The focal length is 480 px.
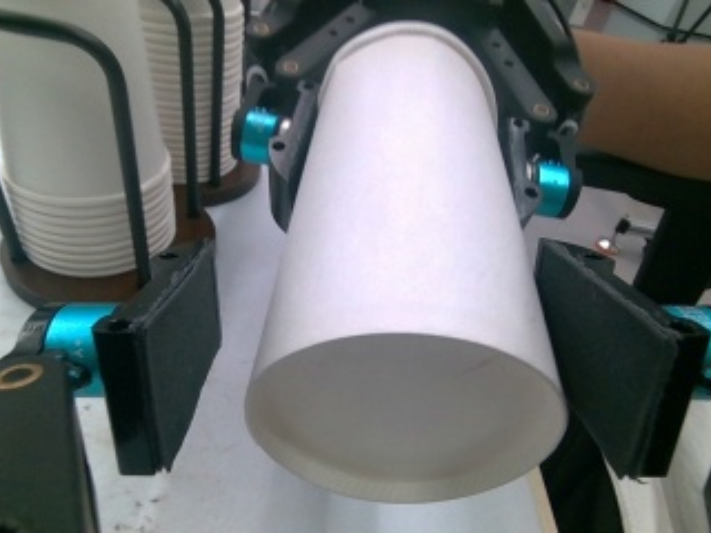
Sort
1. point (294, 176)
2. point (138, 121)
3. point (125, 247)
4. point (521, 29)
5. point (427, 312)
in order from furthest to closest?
point (125, 247), point (138, 121), point (521, 29), point (294, 176), point (427, 312)

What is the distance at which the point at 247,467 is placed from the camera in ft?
0.594

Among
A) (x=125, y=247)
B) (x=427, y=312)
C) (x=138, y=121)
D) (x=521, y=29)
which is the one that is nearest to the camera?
(x=427, y=312)

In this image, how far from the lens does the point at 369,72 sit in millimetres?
142

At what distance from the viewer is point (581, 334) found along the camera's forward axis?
81mm

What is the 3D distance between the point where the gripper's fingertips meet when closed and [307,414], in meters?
0.043

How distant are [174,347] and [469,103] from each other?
9.7cm

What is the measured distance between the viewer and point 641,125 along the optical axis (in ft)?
0.958

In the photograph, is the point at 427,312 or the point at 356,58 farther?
the point at 356,58

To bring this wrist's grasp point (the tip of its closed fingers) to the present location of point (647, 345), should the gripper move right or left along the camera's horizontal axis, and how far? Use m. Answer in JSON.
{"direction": "right", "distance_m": 0.036}

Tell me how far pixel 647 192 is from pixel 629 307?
0.327m

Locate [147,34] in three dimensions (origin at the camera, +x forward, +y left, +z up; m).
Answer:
(0.237, 0.105, 0.118)

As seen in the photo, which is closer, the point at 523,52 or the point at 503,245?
the point at 503,245

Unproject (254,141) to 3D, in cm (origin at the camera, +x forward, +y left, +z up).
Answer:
(15.0, 3.2, 4.0)

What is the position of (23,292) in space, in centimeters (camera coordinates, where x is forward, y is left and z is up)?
(21.7, 15.6, -1.2)

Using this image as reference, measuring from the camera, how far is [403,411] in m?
0.073

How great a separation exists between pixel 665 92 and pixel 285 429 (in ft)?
0.994

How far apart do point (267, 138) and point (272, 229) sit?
156 millimetres

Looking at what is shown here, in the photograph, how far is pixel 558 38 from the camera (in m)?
0.167

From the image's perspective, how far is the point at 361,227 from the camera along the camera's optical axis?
76 mm

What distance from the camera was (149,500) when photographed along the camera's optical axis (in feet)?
0.540

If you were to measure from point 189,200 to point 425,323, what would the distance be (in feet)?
0.776

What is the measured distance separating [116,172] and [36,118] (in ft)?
0.113

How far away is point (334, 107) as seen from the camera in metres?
0.137

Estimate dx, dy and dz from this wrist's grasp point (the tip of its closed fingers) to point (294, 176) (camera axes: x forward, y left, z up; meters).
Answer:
(0.031, 0.023, 0.033)

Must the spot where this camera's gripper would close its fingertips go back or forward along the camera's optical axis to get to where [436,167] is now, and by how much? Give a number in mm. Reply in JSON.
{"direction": "back", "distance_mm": 27}

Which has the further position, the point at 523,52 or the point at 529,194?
the point at 523,52
